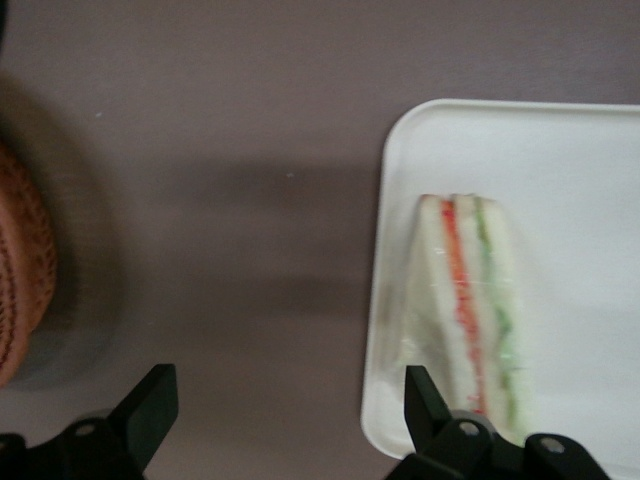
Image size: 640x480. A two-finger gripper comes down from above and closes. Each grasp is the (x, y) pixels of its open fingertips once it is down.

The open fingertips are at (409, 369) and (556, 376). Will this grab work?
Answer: Yes

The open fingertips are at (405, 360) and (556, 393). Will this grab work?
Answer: Yes

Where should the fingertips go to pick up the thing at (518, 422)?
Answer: [[411, 360], [555, 374]]

